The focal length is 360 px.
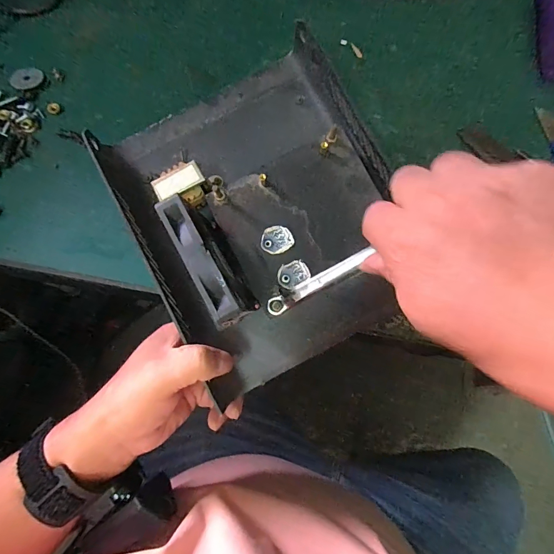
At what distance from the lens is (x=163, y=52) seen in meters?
0.355

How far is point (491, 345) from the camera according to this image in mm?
129

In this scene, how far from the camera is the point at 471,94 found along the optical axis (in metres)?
0.360

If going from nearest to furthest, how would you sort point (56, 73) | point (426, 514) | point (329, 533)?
point (329, 533), point (56, 73), point (426, 514)

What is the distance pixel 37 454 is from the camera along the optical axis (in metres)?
0.232

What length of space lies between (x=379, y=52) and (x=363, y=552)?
1.488ft

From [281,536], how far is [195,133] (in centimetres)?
31.7

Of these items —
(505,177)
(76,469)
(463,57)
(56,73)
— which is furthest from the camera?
(463,57)

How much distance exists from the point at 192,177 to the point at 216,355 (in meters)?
0.127

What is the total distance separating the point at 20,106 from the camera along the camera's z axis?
32.5 centimetres

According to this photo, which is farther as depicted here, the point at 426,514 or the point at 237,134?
the point at 426,514

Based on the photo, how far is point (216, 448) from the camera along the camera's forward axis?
17.64 inches

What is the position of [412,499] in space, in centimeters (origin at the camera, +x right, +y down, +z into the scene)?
(17.2, 28.2, 45.5)

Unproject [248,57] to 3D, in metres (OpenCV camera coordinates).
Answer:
(-0.029, -0.223, 0.365)

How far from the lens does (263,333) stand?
0.916ft

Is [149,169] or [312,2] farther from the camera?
[312,2]

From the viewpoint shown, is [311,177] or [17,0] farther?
[17,0]

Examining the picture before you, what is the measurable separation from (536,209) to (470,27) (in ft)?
1.228

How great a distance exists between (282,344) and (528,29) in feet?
1.430

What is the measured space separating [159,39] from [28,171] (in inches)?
7.30

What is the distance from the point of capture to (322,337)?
27.5 cm

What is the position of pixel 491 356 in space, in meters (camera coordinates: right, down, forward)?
(0.078, 0.029, 0.131)

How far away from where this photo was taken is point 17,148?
31.1 cm
